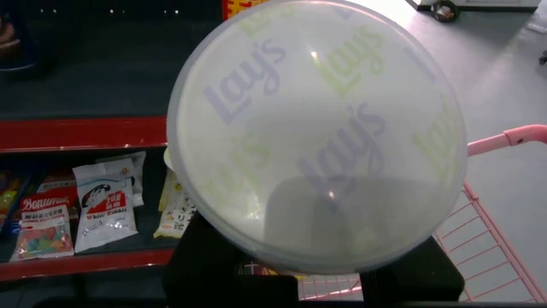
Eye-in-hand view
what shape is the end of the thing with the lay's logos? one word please round
Which of these is closer to the viewer: the point at (93, 32) or the point at (127, 67)? the point at (127, 67)
Where along the depth axis is the pink cart at (513, 136), counting from the camera? A rough figure will do. Say it as you would aloud. forty-four centimetres
From where the camera stands, is the point at (510, 187) or the point at (32, 286) closer? the point at (32, 286)
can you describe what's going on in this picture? a gripper is holding a lay's container right up close to the camera, with its pale lid or base facing us. behind it there are dark store-style shelves with red edges and some snack bags on the left. a pink wire shopping cart sits on a grey floor to the right.
Say how far the pink cart at (513, 136) is from the point at (112, 103). A rough figure will do. Say it as you would aloud. fifty-nine centimetres
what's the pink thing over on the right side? a wire shopping cart
